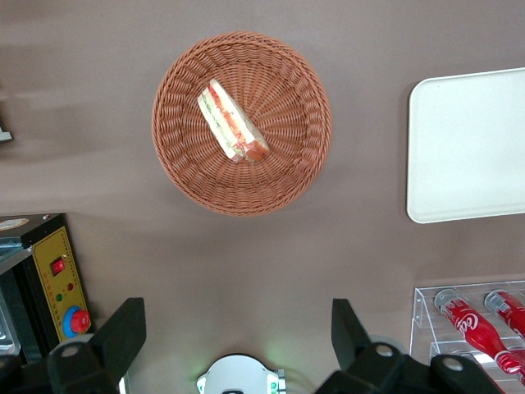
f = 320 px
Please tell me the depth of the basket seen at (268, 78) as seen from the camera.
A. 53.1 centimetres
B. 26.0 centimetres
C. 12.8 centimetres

A

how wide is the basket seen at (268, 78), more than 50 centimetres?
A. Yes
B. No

B

